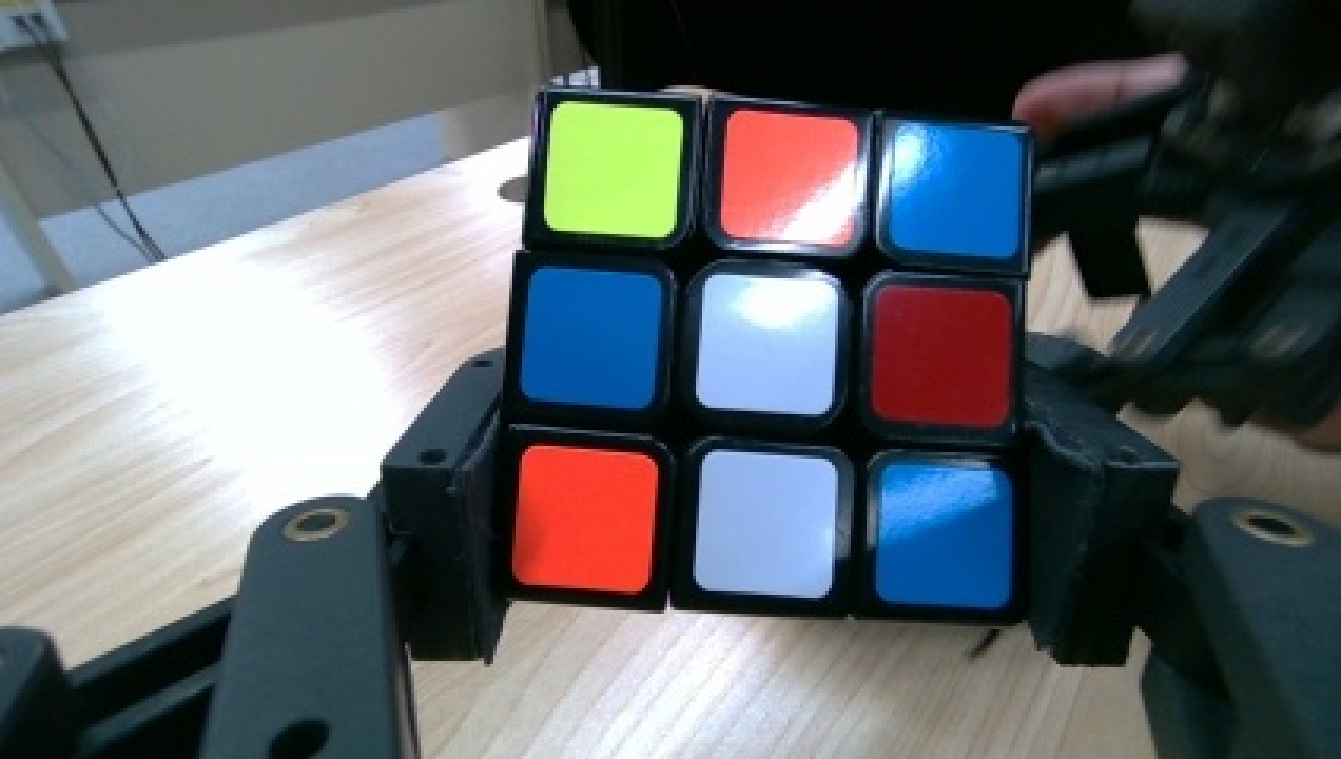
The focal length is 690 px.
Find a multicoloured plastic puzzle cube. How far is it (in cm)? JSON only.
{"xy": [766, 324], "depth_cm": 8.5}
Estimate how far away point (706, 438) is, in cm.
8.4
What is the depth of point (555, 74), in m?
1.838
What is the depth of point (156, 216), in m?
1.336
